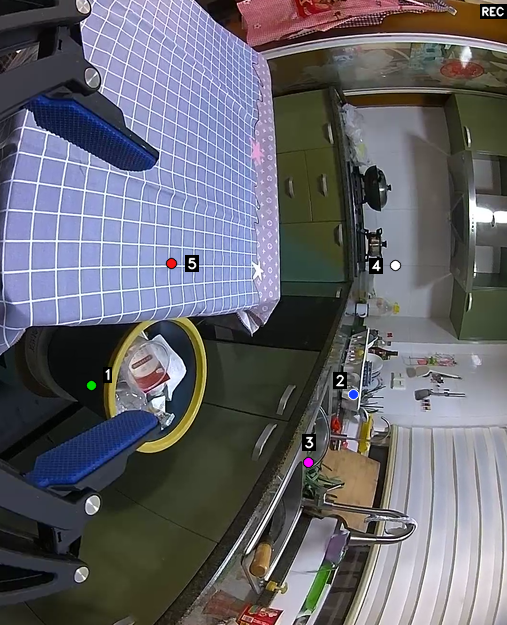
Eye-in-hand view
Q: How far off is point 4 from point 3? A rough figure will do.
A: 69 in
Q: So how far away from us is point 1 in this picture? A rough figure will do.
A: 15 in
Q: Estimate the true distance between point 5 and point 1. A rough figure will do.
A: 9 in
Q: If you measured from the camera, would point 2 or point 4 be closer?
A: point 2
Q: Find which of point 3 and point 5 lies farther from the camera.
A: point 3
